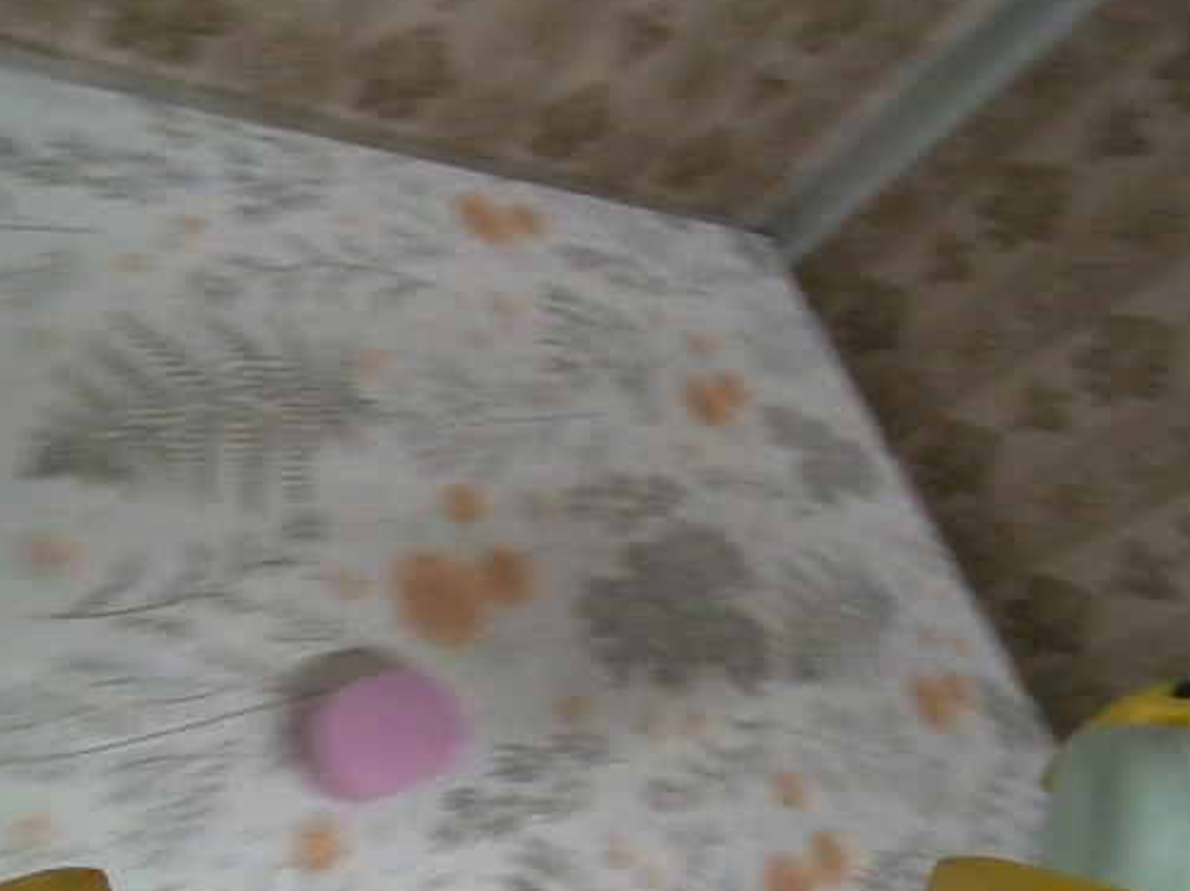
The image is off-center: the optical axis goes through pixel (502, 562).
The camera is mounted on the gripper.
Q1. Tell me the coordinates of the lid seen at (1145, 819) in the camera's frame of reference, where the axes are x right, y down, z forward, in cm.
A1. (13.4, 5.4, 19.3)

